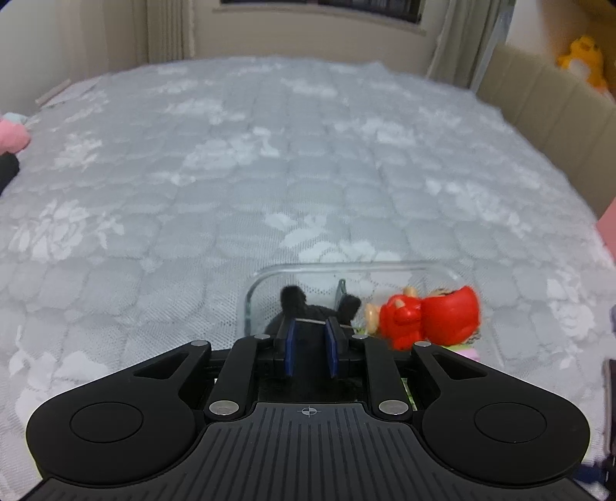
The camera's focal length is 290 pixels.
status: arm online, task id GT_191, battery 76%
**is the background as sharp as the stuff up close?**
no, the far end of the room looks softer and a bit blurry.

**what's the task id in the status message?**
the task id is GT_191.

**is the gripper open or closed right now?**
looks partly open

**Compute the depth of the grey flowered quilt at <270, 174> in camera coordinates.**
It's roughly 39.4 centimeters from the lens.

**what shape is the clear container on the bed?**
it's roughly rectangular with rounded corners.

